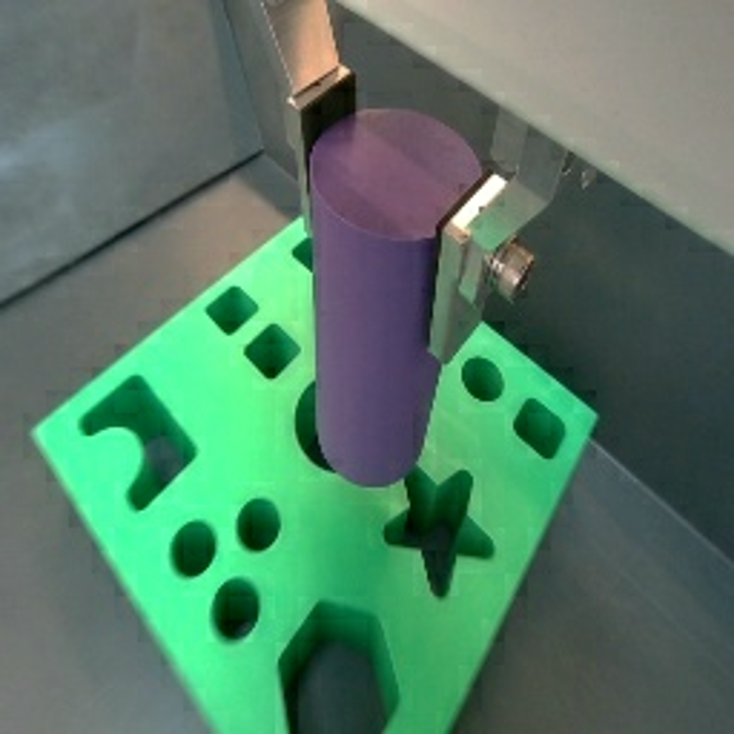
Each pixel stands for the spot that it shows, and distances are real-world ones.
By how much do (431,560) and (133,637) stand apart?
0.549ft

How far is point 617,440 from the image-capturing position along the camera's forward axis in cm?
30.8

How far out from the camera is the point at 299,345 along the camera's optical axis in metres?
0.279

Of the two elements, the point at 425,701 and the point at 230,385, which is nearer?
the point at 425,701

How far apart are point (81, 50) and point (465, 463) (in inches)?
15.88

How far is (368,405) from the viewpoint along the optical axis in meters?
0.151

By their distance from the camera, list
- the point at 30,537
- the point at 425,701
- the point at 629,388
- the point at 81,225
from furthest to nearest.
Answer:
the point at 81,225
the point at 629,388
the point at 30,537
the point at 425,701

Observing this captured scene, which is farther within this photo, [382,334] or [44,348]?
[44,348]

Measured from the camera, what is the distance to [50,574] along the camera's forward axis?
24.8 cm

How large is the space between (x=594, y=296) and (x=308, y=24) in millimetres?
241

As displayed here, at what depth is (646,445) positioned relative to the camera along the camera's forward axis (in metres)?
0.296

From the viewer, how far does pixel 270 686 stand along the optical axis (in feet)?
0.612

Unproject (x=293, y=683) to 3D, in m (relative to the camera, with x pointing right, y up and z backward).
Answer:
(-0.033, -0.121, -0.227)

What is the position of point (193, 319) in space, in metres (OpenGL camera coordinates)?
(-0.105, 0.022, -0.285)

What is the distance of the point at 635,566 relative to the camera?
0.904ft

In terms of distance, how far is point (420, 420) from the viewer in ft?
0.540

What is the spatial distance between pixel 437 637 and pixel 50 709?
0.626 ft

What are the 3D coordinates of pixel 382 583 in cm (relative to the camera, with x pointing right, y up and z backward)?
(1.1, -7.7, -21.1)

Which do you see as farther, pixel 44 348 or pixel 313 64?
pixel 44 348

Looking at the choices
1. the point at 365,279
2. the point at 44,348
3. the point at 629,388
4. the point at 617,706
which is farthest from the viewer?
the point at 44,348

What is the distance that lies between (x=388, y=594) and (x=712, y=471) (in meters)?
0.217

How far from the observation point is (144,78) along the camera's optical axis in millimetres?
404

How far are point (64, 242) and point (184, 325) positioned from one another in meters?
0.168
